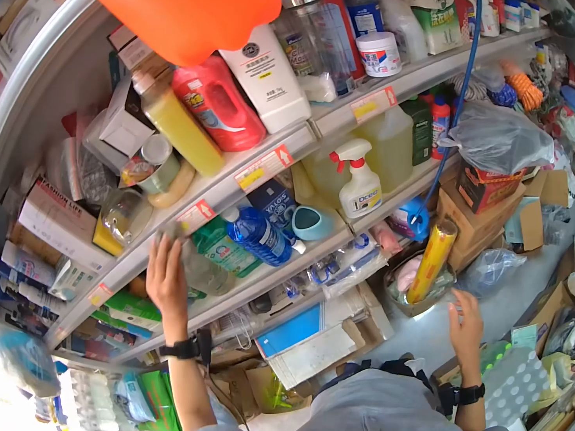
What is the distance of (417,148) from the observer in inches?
22.94

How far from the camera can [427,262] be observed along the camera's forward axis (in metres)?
0.81

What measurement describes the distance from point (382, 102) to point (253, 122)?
0.23m

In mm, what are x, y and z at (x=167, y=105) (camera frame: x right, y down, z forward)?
(-173, -158, 290)

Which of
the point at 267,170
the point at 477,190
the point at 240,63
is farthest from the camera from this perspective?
the point at 477,190

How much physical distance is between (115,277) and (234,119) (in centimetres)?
39.8

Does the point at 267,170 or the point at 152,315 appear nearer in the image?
the point at 267,170

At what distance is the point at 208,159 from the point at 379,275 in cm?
125.5

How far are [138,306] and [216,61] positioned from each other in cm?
60.6

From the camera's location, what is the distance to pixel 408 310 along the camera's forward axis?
1042 millimetres

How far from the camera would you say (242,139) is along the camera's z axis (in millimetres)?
368

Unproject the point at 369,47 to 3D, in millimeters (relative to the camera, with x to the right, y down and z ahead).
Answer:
(134, -279, 309)

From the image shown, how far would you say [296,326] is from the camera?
985mm

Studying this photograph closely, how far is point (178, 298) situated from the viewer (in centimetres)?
37.0

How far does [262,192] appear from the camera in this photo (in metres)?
0.59

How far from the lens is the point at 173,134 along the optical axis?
12.57 inches

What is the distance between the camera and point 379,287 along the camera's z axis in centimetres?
135.2

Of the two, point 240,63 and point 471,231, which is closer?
point 240,63

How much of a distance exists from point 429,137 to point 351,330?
792mm

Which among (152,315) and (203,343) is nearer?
(203,343)

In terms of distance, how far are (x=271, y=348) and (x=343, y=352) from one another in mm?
321

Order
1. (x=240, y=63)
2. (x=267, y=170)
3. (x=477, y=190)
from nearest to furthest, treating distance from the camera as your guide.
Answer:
(x=240, y=63)
(x=267, y=170)
(x=477, y=190)

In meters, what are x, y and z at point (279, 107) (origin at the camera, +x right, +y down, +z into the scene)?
(-0.012, -0.164, 0.340)
